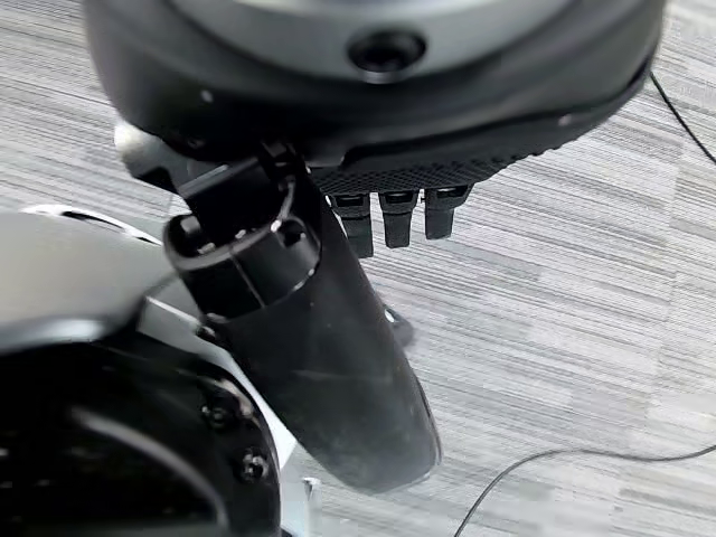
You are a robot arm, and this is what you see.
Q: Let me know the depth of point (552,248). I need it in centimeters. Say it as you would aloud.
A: sixty-six centimetres
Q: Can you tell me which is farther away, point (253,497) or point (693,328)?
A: point (693,328)
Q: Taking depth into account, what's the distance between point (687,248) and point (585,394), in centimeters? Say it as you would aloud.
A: thirty-five centimetres
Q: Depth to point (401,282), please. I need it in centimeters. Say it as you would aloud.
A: sixty-five centimetres
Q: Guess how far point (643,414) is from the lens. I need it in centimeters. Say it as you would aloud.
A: sixty-three centimetres
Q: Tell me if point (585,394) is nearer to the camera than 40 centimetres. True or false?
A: false
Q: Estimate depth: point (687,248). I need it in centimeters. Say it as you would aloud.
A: sixty-seven centimetres
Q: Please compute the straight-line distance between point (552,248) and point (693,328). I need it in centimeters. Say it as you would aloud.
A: thirty-one centimetres
